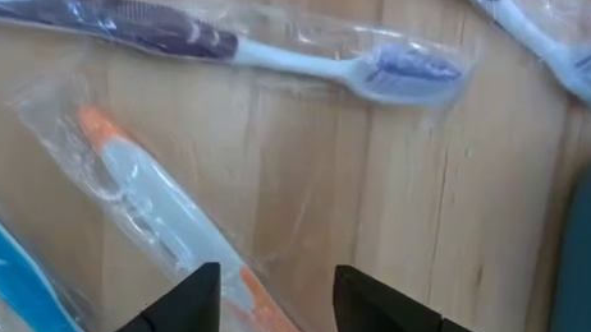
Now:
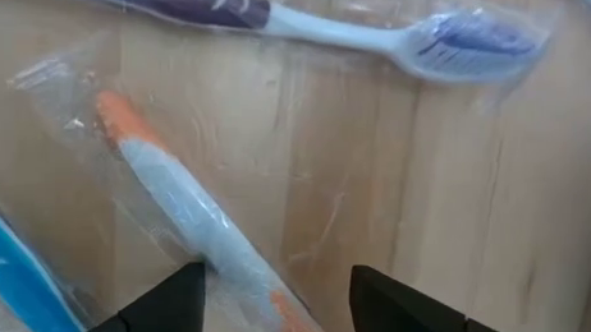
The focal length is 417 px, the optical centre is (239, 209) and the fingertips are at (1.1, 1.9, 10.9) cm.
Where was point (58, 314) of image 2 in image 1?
[52, 310]
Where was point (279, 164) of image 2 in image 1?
[250, 175]
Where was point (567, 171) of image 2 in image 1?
[504, 179]
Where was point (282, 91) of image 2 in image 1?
[250, 112]
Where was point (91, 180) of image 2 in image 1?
[79, 191]
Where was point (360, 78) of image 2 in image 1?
[319, 101]
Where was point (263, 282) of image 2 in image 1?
[241, 281]
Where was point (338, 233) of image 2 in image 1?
[304, 236]
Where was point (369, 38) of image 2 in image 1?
[323, 67]
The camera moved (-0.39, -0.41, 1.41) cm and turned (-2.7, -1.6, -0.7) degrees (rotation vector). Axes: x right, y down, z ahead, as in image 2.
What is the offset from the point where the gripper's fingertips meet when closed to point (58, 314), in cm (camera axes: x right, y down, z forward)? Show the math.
Same point in image 1: (52, 310)
Lens distortion: small
Without the rotation = (52, 310) rotated by (2.7, 1.6, 0.7) degrees = (67, 286)
Parallax in y = 286 − 314 = -28 px
Pixels from centre = 286 − 209 = 77 px
Depth = (focal length × move down − pixels from centre × move ahead) / parallax = (417 × (-0.41) − 77 × 1.41) / (-28) = (-170.97 − 108.57) / (-28) = -279.54 / (-28) = 10.0 cm
Right of the camera = (x − centre x) × depth / focal length = (58 − 239) × 10.0 / 417 = -4.3 cm
Down from the camera = (y − centre y) × depth / focal length = (314 − 209) × 10.0 / 417 = 2.5 cm
From the fingertips = (right, down, depth) − fingertips = (-4.3, 2.5, 10.0) − (1.1, 1.9, 10.9) = (-5.4, 0.6, -0.9) cm
Would the fingertips close on that exact spot? no
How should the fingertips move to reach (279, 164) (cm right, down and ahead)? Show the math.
Same point in image 1: (250, 175)
Lens distortion: small
Without the rotation = (250, 175) rotated by (2.7, 1.6, 0.7) degrees = (262, 155)
Parallax in x = 262 − 279 = -17 px
Pixels from centre = 262 − 239 = 23 px
Depth = (focal length × move right − pixels from centre × move ahead) / parallax = (417 × (-0.39) − 23 × 1.41) / (-17) = (-162.63 − 32.43) / (-17) = -195.06 / (-17) = 11.5 cm
Right of the camera = (x − centre x) × depth / focal length = (279 − 239) × 11.5 / 417 = 1.1 cm
Down from the camera = (y − centre y) × depth / focal length = (164 − 209) × 11.5 / 417 = -1.2 cm
From the fingertips = (right, down, depth) − fingertips = (1.1, -1.2, 11.5) − (1.1, 1.9, 10.9) = (0.0, -3.1, 0.6) cm
Would the fingertips close on that exact spot? no
